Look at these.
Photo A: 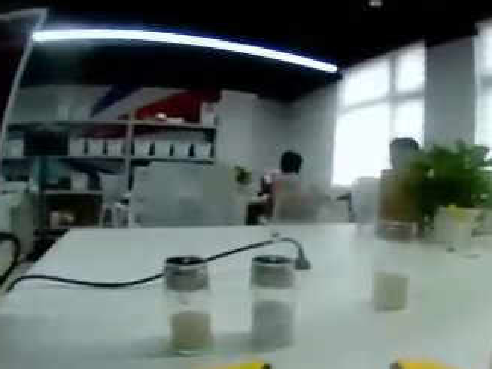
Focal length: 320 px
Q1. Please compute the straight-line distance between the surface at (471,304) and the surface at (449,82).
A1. roughly 3.00 m

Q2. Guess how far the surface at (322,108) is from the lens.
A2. roughly 4.79 m

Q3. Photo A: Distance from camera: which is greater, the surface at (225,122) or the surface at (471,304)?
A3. the surface at (225,122)

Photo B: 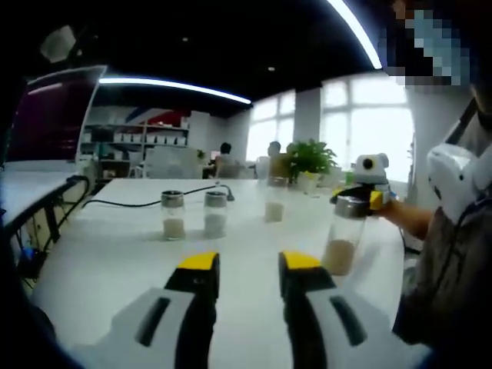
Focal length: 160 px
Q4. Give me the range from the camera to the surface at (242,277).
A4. roughly 0.20 m

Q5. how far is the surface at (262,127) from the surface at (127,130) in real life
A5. roughly 4.00 m

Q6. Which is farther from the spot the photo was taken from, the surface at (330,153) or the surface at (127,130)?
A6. the surface at (127,130)

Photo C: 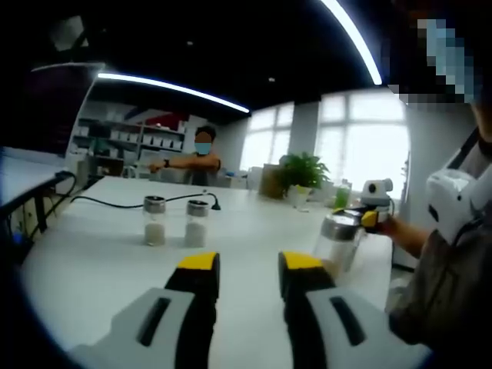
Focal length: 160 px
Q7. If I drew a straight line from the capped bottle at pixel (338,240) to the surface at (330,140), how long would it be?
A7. roughly 2.83 m

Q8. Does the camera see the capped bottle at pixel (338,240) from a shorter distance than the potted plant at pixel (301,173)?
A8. yep

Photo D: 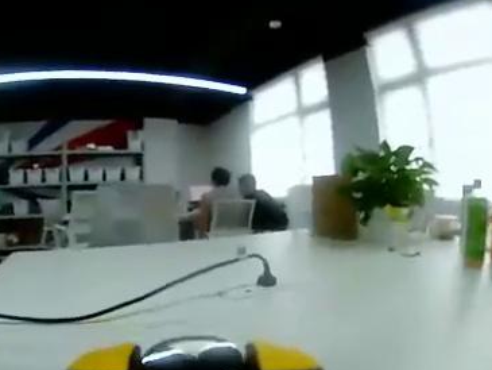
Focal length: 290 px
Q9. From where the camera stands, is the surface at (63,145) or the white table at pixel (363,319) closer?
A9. the white table at pixel (363,319)

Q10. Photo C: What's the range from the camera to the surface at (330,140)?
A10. roughly 2.56 m

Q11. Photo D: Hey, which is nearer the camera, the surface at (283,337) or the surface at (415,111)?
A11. the surface at (283,337)

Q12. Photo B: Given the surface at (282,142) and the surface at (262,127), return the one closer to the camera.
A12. the surface at (282,142)

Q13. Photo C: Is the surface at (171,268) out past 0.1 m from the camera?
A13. yep

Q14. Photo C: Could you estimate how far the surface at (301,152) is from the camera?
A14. roughly 3.02 m

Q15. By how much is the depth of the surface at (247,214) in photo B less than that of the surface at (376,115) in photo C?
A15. 1.34 m

